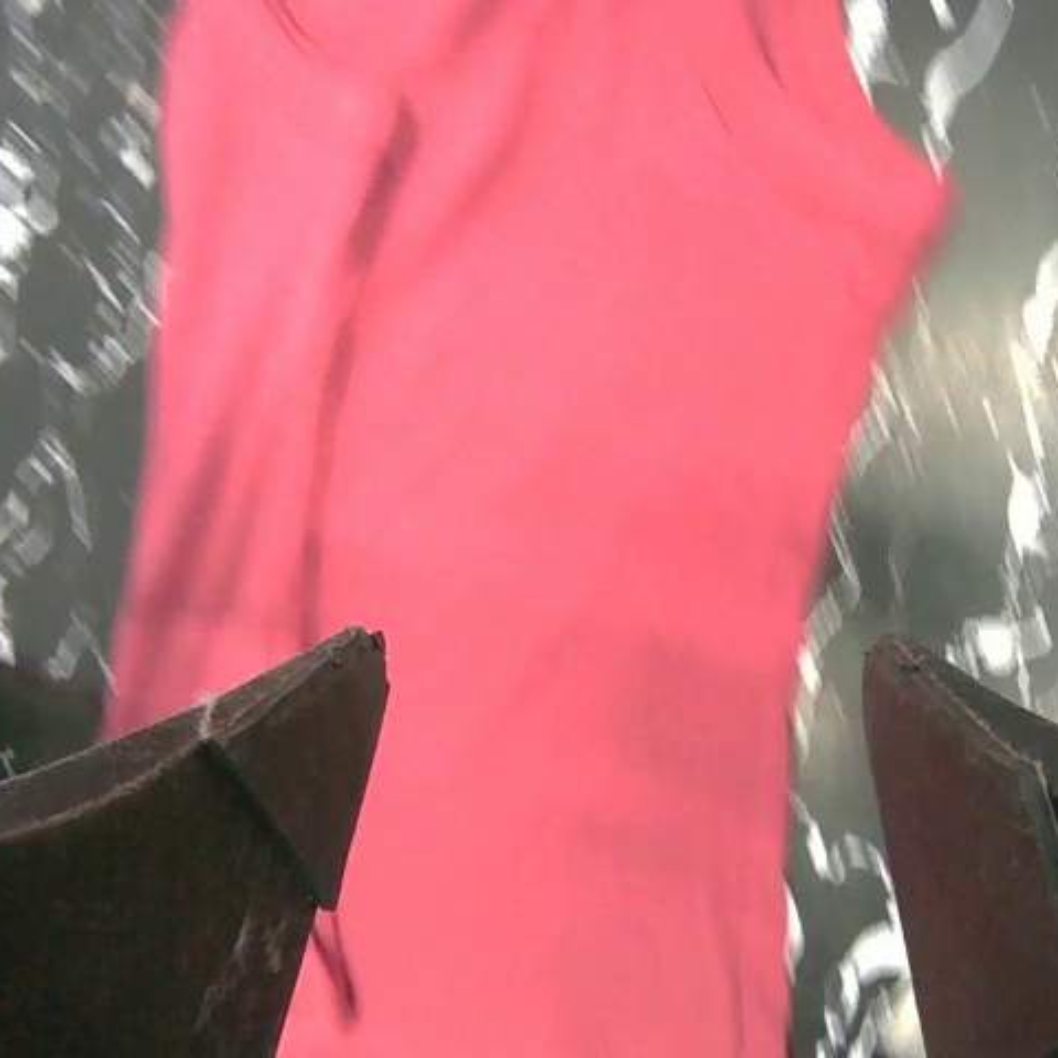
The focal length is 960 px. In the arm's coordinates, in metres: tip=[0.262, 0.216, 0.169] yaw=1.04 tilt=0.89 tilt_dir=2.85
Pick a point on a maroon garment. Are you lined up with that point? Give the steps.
Maroon garment: at (558, 219)
Where the gripper would land if lowered straight down: (772, 586)
Gap right in the image ~ -0.066 m
Gap up in the image ~ 0.114 m
Image right, in the arm's axes = (cos(yaw), sin(yaw)) = (cos(1.04), sin(1.04)) = (0.506, 0.862)
Image up, in the arm's axes = (-sin(yaw), cos(yaw)) = (-0.862, 0.506)
Move = gap right * image right + gap up * image up = -0.066 * (0.506, 0.862) + 0.114 * (-0.862, 0.506) = (-0.132, 0.001) m
New position = tip + move = (0.262, 0.216) + (-0.132, 0.001) = (0.130, 0.217) m
Length of the move = sqrt((-0.132)**2 + 0.001**2) = 0.132 m
Lined up (within 0.02 m)? 0.132 >= 0.02, so no
